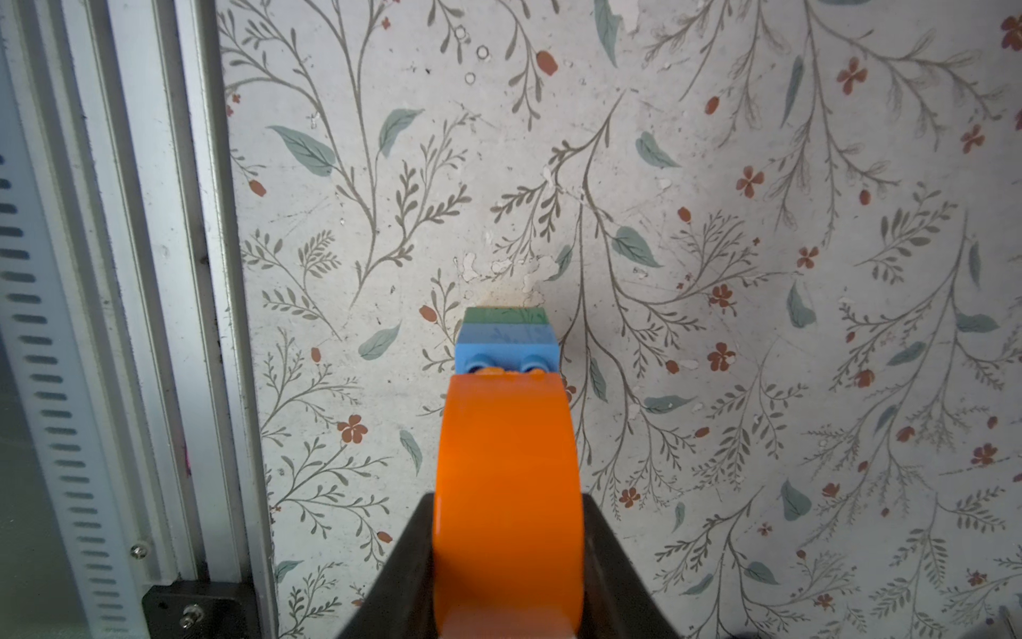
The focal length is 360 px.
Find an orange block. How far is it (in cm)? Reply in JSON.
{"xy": [509, 486], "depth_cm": 7.9}
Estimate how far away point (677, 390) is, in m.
0.220
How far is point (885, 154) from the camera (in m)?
0.186
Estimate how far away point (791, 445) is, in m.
0.233
